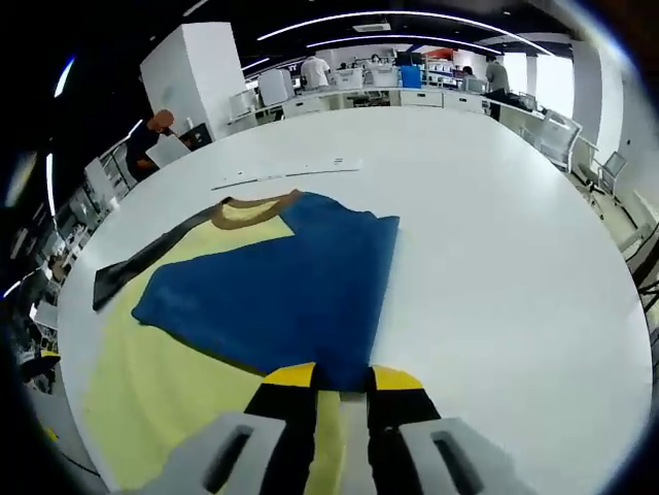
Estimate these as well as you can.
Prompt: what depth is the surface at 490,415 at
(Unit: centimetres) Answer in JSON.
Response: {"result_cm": 8.2}

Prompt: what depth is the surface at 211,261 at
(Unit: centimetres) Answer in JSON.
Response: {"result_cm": 20.6}

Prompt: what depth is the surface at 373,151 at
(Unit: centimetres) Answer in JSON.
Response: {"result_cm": 33.4}

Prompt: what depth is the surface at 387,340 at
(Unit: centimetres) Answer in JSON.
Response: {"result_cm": 13.0}

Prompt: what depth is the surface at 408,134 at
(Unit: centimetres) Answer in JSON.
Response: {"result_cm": 38.4}

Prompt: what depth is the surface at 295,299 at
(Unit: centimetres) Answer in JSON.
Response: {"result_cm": 15.6}

